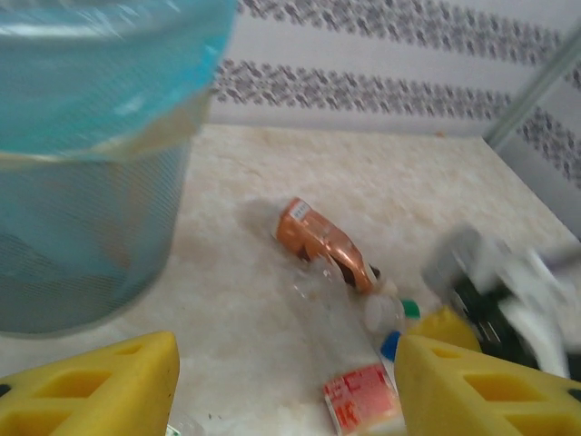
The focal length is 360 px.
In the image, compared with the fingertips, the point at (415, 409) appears lower.
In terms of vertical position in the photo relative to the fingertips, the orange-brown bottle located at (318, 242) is further up.
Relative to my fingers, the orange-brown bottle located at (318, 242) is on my right.
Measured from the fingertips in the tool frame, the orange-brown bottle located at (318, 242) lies 3.5 cm to the right, 12.6 cm down and 28.2 cm forward.
